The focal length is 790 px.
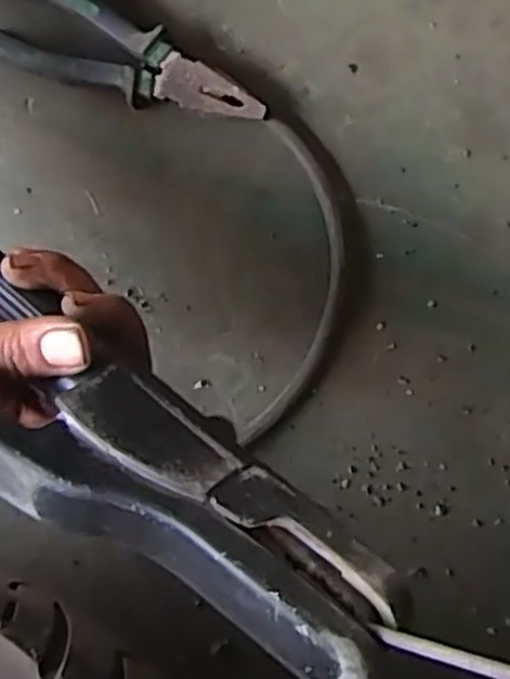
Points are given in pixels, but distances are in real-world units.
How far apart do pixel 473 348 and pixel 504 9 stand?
20.9 cm

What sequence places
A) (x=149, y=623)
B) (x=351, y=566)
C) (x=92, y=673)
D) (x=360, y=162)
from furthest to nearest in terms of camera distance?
(x=360, y=162) > (x=149, y=623) > (x=92, y=673) > (x=351, y=566)

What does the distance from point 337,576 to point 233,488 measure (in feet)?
0.138

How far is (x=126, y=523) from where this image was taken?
25.6cm

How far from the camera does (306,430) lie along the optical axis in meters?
0.432

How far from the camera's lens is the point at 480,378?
17.38 inches

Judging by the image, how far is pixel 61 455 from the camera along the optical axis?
254 mm

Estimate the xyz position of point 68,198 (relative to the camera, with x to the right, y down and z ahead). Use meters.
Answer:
(-0.107, -0.081, 0.445)

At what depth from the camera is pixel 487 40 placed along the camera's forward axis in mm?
471

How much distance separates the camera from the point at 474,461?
1.422 feet

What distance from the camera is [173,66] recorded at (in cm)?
43.6

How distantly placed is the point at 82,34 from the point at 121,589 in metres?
0.316

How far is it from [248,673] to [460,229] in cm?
26.5

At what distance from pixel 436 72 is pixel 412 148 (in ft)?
0.165

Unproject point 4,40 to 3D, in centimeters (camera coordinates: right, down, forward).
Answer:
(-14.3, -17.2, 43.9)

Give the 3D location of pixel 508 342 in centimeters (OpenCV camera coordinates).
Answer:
(14.0, 0.1, 44.5)

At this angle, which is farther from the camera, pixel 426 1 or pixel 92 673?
pixel 426 1

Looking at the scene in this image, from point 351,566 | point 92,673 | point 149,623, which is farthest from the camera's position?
point 149,623

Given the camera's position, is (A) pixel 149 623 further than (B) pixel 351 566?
Yes

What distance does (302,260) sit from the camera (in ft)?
1.458

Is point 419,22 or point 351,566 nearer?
point 351,566

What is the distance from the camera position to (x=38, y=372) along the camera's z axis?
278 millimetres

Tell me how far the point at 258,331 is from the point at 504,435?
14.4 cm
